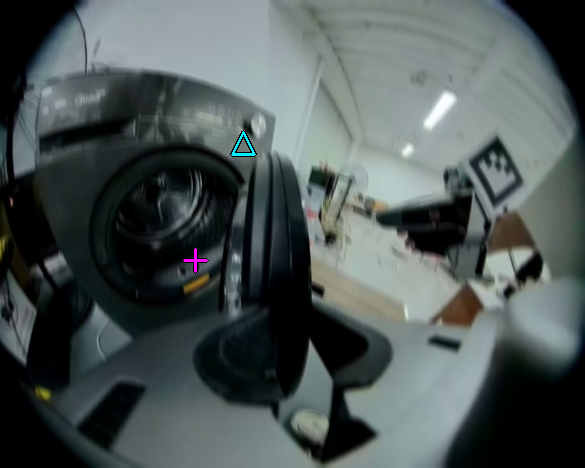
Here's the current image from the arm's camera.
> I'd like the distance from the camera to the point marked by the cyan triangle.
around 0.33 meters
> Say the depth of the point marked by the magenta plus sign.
around 0.43 meters
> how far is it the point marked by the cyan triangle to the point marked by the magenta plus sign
around 0.42 meters
